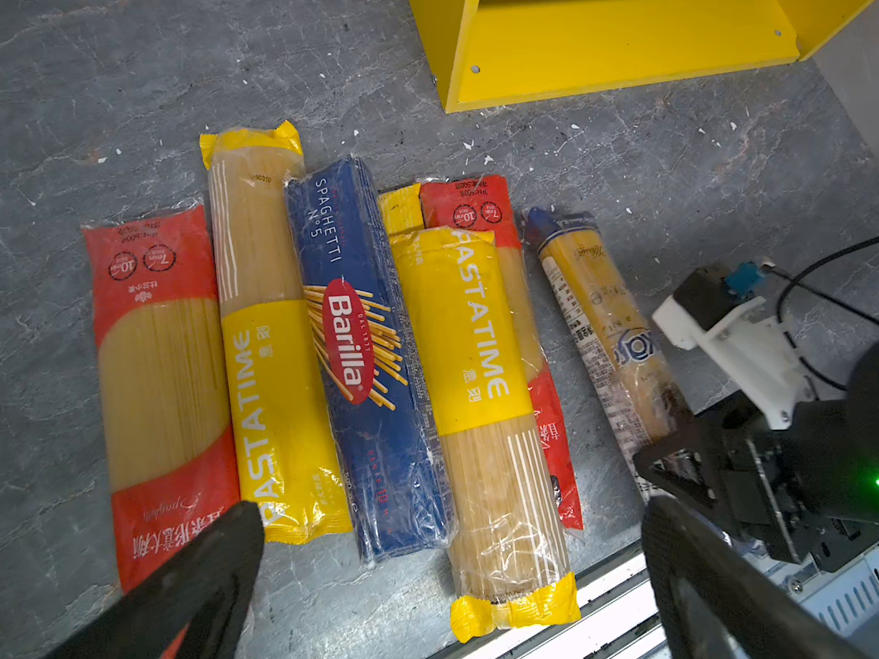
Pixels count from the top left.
Prompt: From where this photo was taken, how far away is the yellow Pastatime bag at (449, 270)?
[a] 16.2 centimetres
[b] 30.6 centimetres
Response: b

Prompt: Whether the blue-ended pack at (382, 421) is to the gripper's right.
[a] Yes
[b] No
Response: b

Prompt: Teleop check — nudging the hand 8.2 centimetres forward, would it still be short of the blue-ended pack at (382, 421)?
[a] No
[b] Yes
Response: b

